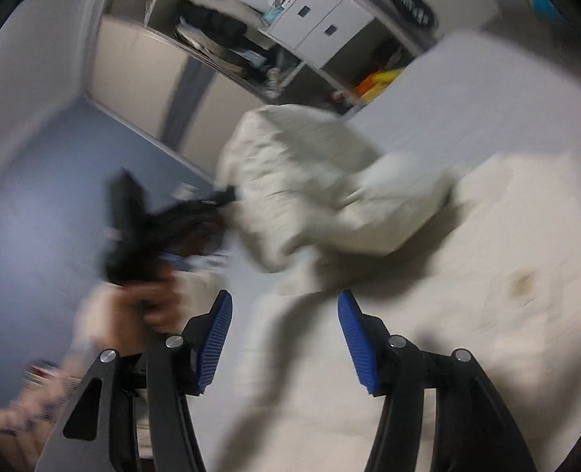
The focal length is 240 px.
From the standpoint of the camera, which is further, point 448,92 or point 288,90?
point 288,90

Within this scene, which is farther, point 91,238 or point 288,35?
point 91,238

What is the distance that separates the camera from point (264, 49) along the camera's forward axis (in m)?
1.171

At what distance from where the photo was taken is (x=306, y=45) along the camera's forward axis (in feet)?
3.491

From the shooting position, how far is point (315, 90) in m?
1.589

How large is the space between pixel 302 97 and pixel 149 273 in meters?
1.854

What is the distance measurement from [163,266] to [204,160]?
6.220 feet

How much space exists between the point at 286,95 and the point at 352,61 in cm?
61.5

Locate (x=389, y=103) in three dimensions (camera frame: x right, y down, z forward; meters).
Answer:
(0.316, -0.423, 0.625)

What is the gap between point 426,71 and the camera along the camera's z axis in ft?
1.675

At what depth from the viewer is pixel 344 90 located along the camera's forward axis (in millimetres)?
1277

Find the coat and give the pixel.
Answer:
(310, 183)

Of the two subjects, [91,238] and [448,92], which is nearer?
[448,92]

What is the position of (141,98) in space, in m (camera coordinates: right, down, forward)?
(-1.220, -1.140, 1.430)

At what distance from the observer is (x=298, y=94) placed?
1.620m

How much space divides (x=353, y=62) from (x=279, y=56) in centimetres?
62.3

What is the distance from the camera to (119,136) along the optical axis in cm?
160.4

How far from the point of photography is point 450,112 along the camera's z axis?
0.378 m
